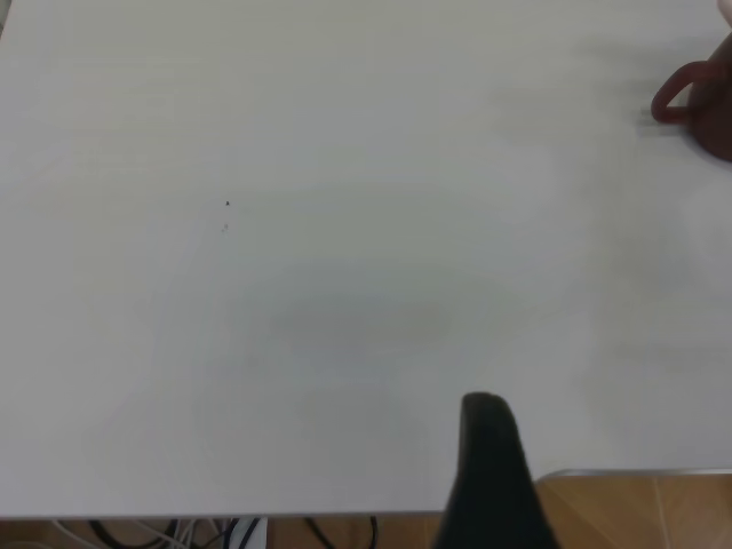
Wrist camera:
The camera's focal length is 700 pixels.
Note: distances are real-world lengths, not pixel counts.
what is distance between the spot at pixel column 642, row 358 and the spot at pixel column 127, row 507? 357 mm
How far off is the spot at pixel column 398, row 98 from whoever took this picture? 597 mm
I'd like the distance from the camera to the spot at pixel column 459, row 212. 545 mm
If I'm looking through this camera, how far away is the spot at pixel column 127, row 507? 452 mm
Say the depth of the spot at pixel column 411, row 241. 534 mm
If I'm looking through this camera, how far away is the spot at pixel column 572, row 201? 548 mm
